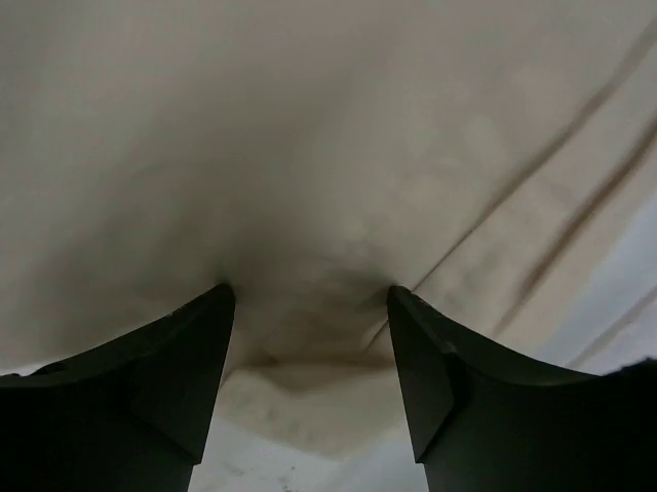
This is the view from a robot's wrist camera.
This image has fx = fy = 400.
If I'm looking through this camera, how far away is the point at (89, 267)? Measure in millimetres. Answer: 139
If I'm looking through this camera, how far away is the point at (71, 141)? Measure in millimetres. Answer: 117
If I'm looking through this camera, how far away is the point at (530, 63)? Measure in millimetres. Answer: 137
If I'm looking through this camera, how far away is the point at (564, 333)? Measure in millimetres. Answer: 256
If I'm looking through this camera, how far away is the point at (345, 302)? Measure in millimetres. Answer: 168
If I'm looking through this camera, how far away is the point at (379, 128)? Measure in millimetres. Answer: 134
